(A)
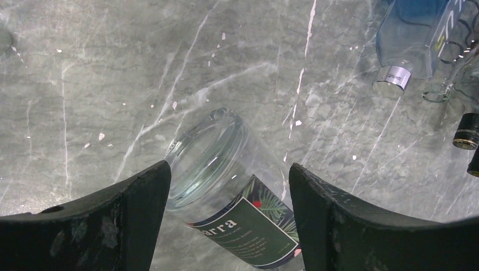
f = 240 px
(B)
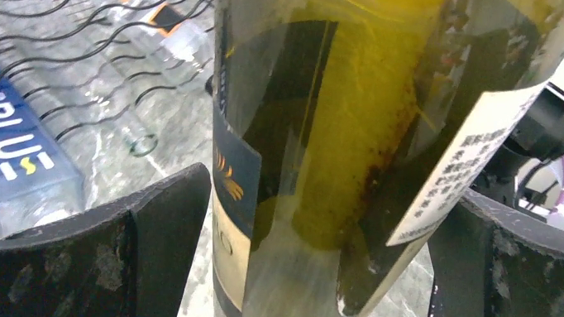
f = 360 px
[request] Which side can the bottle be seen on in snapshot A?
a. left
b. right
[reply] b
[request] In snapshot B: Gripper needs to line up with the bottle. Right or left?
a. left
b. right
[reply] a
